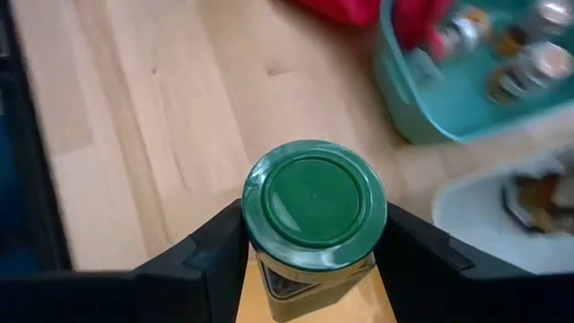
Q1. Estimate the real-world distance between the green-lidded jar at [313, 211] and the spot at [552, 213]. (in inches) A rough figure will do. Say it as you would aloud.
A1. eleven inches

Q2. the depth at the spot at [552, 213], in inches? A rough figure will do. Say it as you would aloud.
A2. ten inches

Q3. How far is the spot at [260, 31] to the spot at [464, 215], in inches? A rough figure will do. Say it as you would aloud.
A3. eleven inches

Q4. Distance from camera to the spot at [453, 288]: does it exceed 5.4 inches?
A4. no

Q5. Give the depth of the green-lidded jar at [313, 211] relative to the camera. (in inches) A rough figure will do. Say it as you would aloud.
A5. three inches

